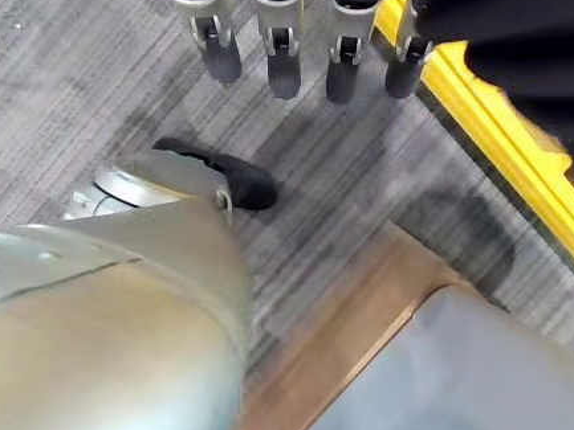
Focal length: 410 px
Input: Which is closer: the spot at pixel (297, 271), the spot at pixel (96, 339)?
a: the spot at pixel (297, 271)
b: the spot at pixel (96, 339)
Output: b
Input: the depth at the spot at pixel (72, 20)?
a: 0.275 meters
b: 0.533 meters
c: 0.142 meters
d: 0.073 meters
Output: b
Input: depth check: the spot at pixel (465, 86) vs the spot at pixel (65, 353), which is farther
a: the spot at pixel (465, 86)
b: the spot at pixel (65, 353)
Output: a
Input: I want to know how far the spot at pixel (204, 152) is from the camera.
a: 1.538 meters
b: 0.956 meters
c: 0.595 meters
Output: c
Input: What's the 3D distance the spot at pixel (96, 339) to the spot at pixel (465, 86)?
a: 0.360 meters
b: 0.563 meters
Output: a
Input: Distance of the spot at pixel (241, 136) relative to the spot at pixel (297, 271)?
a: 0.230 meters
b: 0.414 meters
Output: a
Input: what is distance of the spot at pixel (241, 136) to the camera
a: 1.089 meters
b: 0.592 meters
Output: b
